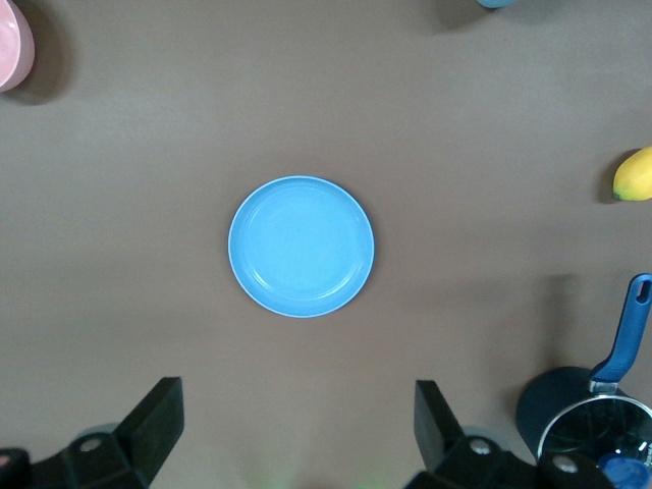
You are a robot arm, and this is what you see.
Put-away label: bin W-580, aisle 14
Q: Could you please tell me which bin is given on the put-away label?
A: The label gives bin W-580.
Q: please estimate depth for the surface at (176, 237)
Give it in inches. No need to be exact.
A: 22
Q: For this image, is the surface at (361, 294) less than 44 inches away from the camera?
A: yes
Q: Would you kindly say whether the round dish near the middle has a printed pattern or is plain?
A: Plain, with no printed pattern
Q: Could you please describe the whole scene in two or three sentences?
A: A round blue plate sits near the middle of the view, with a yellow lemon-like item at the right edge and part of a pink rounded object at the top left. A dark pot with a blue handle is at the lower right, and a bit of a light blue object shows at the top edge. Two black gripper fingers reach in from the bottom.
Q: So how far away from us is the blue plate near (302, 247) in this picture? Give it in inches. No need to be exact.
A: 22
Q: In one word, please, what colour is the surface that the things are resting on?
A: Grey
